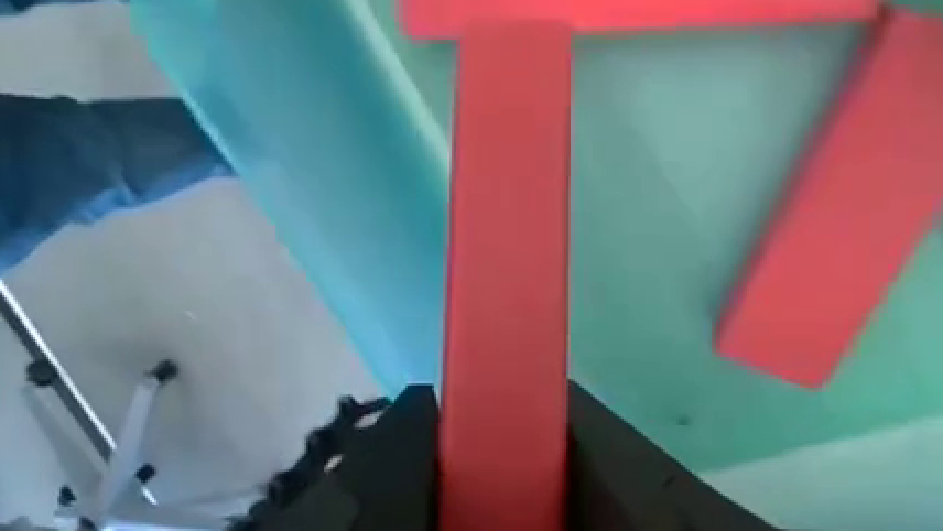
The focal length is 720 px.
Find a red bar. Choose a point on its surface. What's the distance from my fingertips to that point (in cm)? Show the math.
Where the fingertips would meet: pixel (468, 421), depth ~ 10.9 cm
Red bar: pixel (935, 89), depth ~ 12.5 cm
Ahead = object depth - fingertip depth = 12.5 - 10.9 = 1.6 cm
Right of the fingertips ~ 8.4 cm
Down from the fingertips ~ -5.6 cm
Distance = sqrt(ahead**2 + right**2 + down**2) = sqrt(1.6**2 + 8.4**2 + (-5.6)**2) = 10.2 cm
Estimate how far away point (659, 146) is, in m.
0.160
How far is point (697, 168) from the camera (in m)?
0.160
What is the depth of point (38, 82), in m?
1.270
